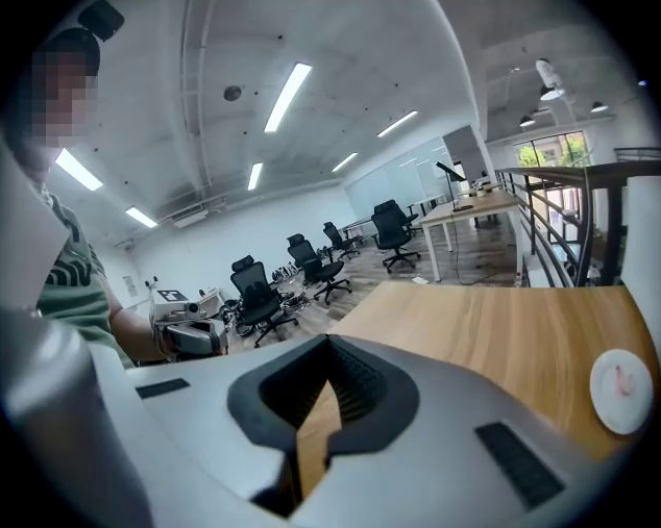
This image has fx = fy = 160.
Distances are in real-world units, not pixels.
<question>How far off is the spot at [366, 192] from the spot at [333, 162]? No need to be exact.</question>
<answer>Roughly 1.88 metres in a straight line.</answer>
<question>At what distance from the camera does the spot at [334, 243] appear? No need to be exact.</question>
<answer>Depth: 4.34 metres.</answer>
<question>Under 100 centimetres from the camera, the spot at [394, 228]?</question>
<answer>nope</answer>
